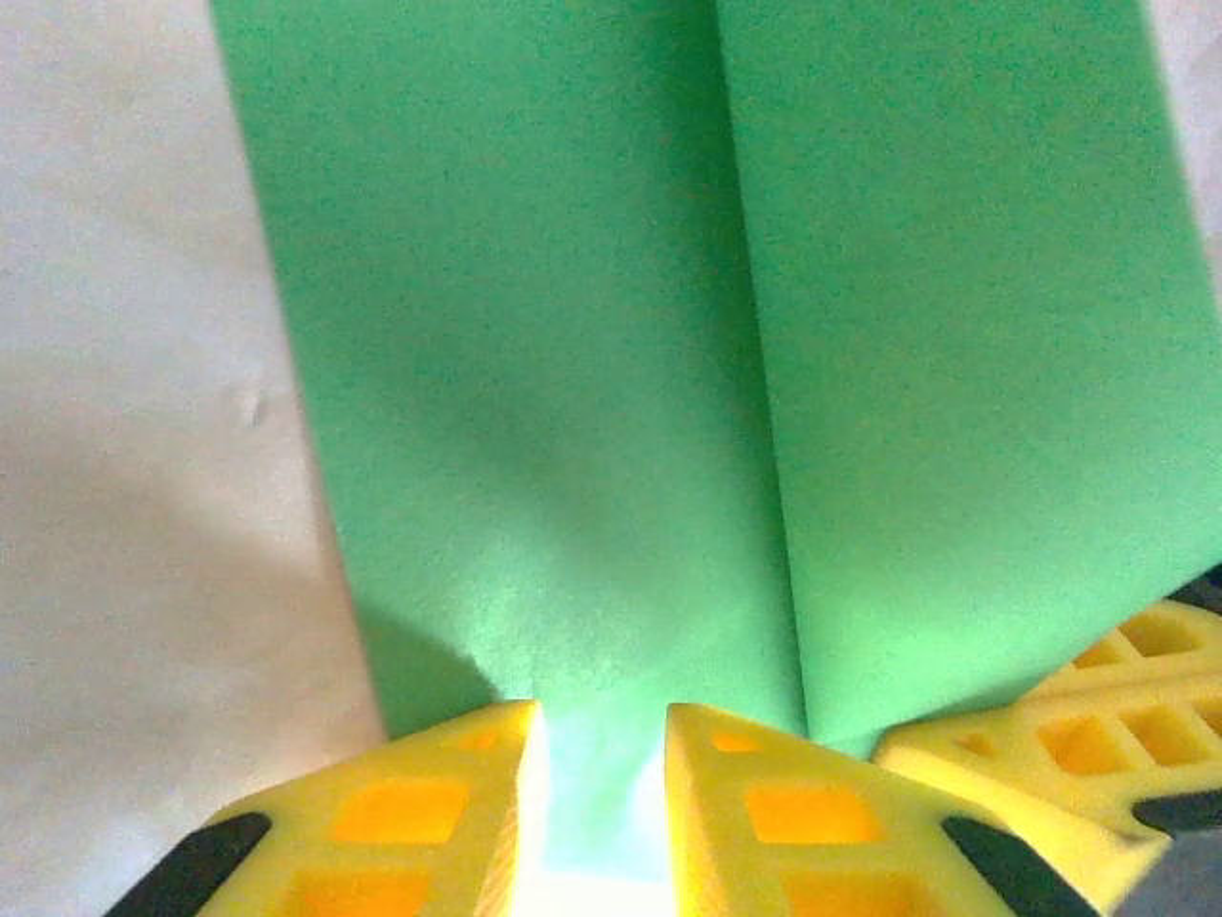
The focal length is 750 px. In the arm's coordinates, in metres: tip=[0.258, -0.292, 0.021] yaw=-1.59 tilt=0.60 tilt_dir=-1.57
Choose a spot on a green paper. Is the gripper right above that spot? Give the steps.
Green paper: at (499, 195)
Going straight down, the gripper lands at: (573, 704)
Offset right in the image ≈ -0.007 m
Offset up in the image ≈ 0.064 m
Image right, in the arm's axes = (cos(yaw), sin(yaw)) = (cos(-1.59), sin(-1.59)) = (-0.019, -1.000)
Image up, in the arm's axes = (-sin(yaw), cos(yaw)) = (1.000, -0.019)
Move = offset right × image right + offset up × image up = -0.007 × (-0.019, -1.000) + 0.064 × (1.000, -0.019) = (0.064, 0.006) m
New position = tip + move = (0.258, -0.292) + (0.064, 0.006) = (0.322, -0.286) m
Distance to move = √(0.064² + 0.006²) = 0.064 m
Lined up (within 0.02 m)? 0.064 ≥ 0.02, so no
